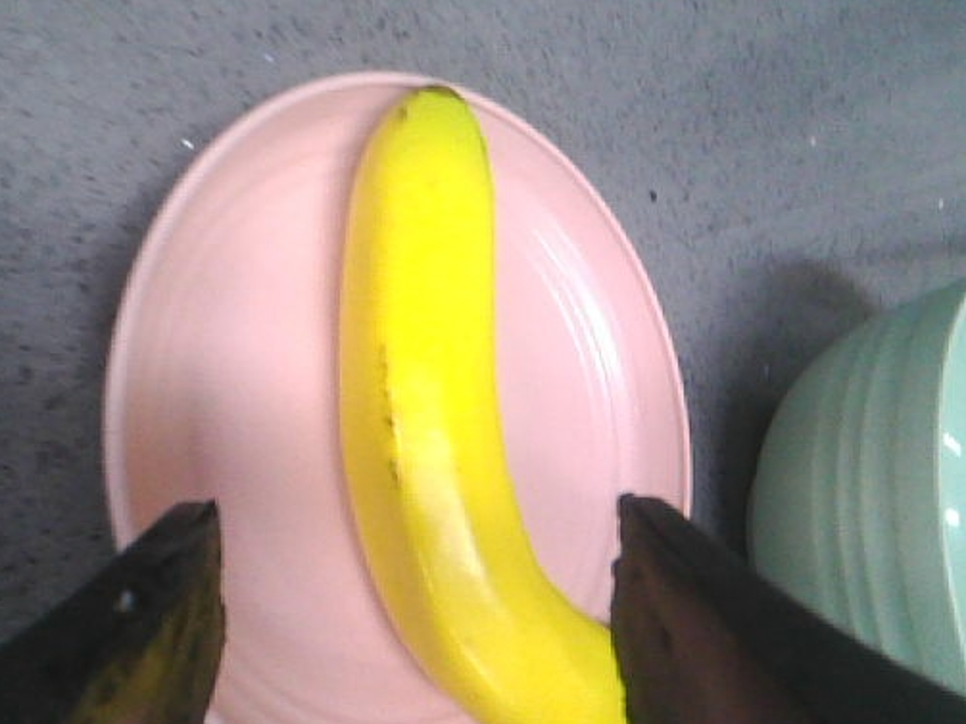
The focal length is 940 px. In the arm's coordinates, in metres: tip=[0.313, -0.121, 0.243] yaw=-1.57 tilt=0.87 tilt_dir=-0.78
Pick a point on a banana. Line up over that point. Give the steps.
Banana: pixel (481, 617)
Spot straight below the gripper: (47, 576)
Offset right in the picture ≈ 0.091 m
Offset up in the picture ≈ -0.007 m
Picture right, in the arm's axes = (cos(yaw), sin(yaw)) = (cos(-1.57), sin(-1.57)) = (0.001, -1.000)
Picture up, in the arm's axes = (-sin(yaw), cos(yaw)) = (1.000, 0.001)
Move = offset right * picture right + offset up * picture up = 0.091 * (0.001, -1.000) + (-0.007) * (1.000, 0.001) = (-0.007, -0.091) m
Goal = tip + move = (0.313, -0.121) + (-0.007, -0.091) = (0.306, -0.212) m
Length of the move = sqrt((-0.007)^2 + (-0.091)^2) = 0.091 m
Lined up already (within 0.02 m)? 0.091 >= 0.02, so no
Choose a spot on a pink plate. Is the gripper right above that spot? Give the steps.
Pink plate: pixel (219, 373)
Spot straight below the gripper: (47, 576)
Offset right in the picture ≈ 0.033 m
Offset up in the picture ≈ 0.048 m
Picture right, in the arm's axes = (cos(yaw), sin(yaw)) = (cos(-1.57), sin(-1.57)) = (0.001, -1.000)
Picture up, in the arm's axes = (-sin(yaw), cos(yaw)) = (1.000, 0.001)
Move = offset right * picture right + offset up * picture up = 0.033 * (0.001, -1.000) + 0.048 * (1.000, 0.001) = (0.048, -0.033) m
Goal = tip + move = (0.313, -0.121) + (0.048, -0.033) = (0.361, -0.154) m
Length of the move = sqrt(0.048^2 + (-0.033)^2) = 0.058 m
Lined up (within 0.02 m)? 0.058 >= 0.02, so no
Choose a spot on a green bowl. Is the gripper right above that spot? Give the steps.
Green bowl: pixel (890, 521)
Spot straight below the gripper: (47, 576)
Offset right in the picture ≈ 0.206 m
Offset up in the picture ≈ 0.021 m
Picture right, in the arm's axes = (cos(yaw), sin(yaw)) = (cos(-1.57), sin(-1.57)) = (0.001, -1.000)
Picture up, in the arm's axes = (-sin(yaw), cos(yaw)) = (1.000, 0.001)
Move = offset right * picture right + offset up * picture up = 0.206 * (0.001, -1.000) + 0.021 * (1.000, 0.001) = (0.021, -0.206) m
Goal = tip + move = (0.313, -0.121) + (0.021, -0.206) = (0.334, -0.327) m
Length of the move = sqrt(0.021^2 + (-0.206)^2) = 0.207 m
Lined up (within 0.02 m)? 0.207 >= 0.02, so no
